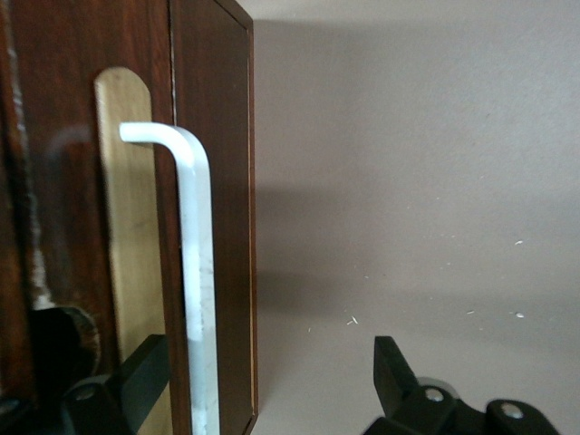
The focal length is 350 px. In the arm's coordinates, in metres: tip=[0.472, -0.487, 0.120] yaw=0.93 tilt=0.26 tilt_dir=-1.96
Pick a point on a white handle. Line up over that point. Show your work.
White handle: at (195, 272)
Where the gripper would land: (320, 273)
Offset right in the image ~ -0.023 m
Offset up in the image ~ 0.045 m
Image right, in the arm's axes = (cos(yaw), sin(yaw)) = (cos(0.93), sin(0.93)) = (0.598, 0.802)
Image up, in the arm's axes = (-sin(yaw), cos(yaw)) = (-0.802, 0.598)
Move = offset right * image right + offset up * image up = -0.023 * (0.598, 0.802) + 0.045 * (-0.802, 0.598) = (-0.050, 0.008) m
New position = tip + move = (0.472, -0.487) + (-0.050, 0.008) = (0.422, -0.479) m
Distance to move = sqrt((-0.050)**2 + 0.008**2) = 0.051 m
Lined up already (within 0.02 m)? 0.051 >= 0.02, so no
